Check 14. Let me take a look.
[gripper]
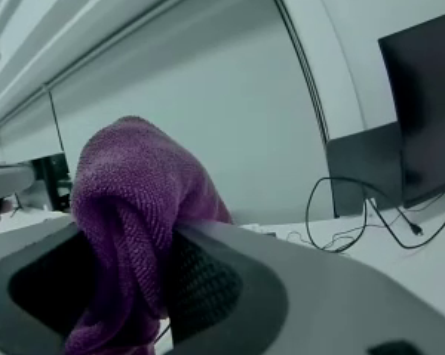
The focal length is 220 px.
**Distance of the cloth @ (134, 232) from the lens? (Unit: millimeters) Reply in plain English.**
From where the picture was taken, the cloth @ (134, 232) is about 84 millimeters away.

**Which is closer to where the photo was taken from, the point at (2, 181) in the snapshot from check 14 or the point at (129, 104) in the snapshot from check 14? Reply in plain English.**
Weighing the point at (2, 181) in the snapshot from check 14 against the point at (129, 104) in the snapshot from check 14 for camera distance, the nearer is the point at (2, 181) in the snapshot from check 14.

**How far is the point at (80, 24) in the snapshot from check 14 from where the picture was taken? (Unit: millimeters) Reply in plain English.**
The point at (80, 24) in the snapshot from check 14 lies at roughly 806 millimeters from the camera.

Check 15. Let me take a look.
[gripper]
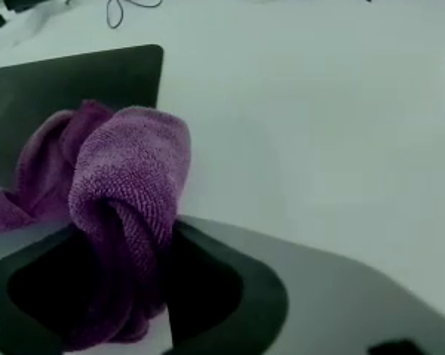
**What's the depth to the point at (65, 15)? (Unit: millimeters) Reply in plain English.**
The point at (65, 15) lies at roughly 229 millimeters from the camera.

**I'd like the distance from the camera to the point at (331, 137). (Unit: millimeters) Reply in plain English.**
The z-distance from the camera to the point at (331, 137) is 159 millimeters.

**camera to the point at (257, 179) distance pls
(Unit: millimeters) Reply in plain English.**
The point at (257, 179) sits 144 millimeters from the camera.

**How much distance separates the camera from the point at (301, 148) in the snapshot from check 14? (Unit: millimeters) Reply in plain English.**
Relative to the camera, the point at (301, 148) in the snapshot from check 14 sits at a depth of 971 millimeters.

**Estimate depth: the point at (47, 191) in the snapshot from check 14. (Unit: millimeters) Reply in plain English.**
In camera coordinates, the point at (47, 191) in the snapshot from check 14 has a depth of 1286 millimeters.

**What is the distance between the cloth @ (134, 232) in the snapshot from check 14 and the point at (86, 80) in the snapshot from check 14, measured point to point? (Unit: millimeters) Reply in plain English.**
The 3D distance between the cloth @ (134, 232) in the snapshot from check 14 and the point at (86, 80) in the snapshot from check 14 comes to 1516 millimeters.

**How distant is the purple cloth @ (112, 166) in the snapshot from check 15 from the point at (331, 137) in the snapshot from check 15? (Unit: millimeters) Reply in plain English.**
The segment joining the point at (331, 137) in the snapshot from check 15 and the purple cloth @ (112, 166) in the snapshot from check 15 has a length of 142 millimeters.

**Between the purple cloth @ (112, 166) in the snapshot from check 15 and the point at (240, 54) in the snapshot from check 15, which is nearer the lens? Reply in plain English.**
When the point at (240, 54) in the snapshot from check 15 and the purple cloth @ (112, 166) in the snapshot from check 15 are compared by distance to the camera, the closer is the purple cloth @ (112, 166) in the snapshot from check 15.

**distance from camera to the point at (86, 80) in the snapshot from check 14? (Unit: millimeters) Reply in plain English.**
The point at (86, 80) in the snapshot from check 14 sits 1180 millimeters from the camera.

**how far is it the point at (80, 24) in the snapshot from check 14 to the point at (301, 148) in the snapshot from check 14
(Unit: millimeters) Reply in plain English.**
The point at (80, 24) in the snapshot from check 14 and the point at (301, 148) in the snapshot from check 14 sit about 1234 millimeters from each other.

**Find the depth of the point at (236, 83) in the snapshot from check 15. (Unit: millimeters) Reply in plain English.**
Seen from the camera, the point at (236, 83) in the snapshot from check 15 lies at a depth of 174 millimeters.

